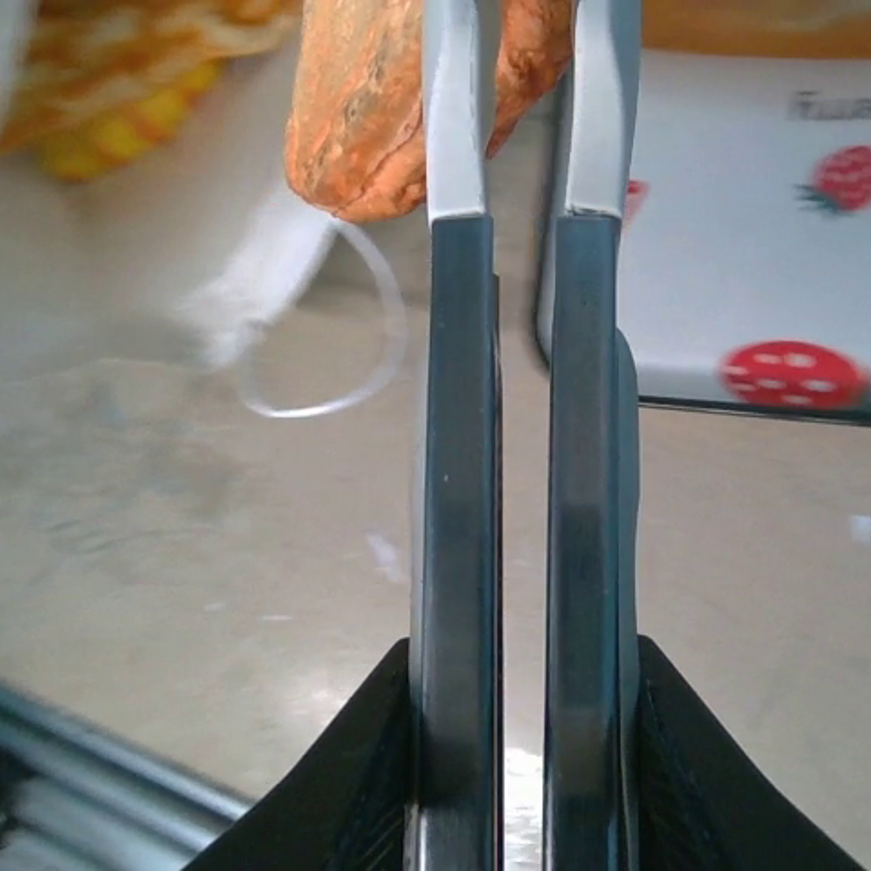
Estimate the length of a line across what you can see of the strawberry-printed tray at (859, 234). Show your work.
Real size ≈ 17.9 cm
Opposite edges: (856, 62), (856, 411)
Size in pixels = 411 − 62 = 349 px
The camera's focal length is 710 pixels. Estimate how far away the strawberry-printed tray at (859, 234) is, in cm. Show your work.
Distance = focal length × real size ÷ size in pixels = 710 × 17.9 ÷ 349 = 36.4 cm
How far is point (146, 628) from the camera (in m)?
0.42
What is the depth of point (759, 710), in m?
0.33
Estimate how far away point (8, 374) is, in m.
0.47
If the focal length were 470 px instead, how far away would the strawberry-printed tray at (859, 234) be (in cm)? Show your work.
Distance = focal length × real size ÷ size in pixels = 470 × 17.9 ÷ 349 = 24.1 cm
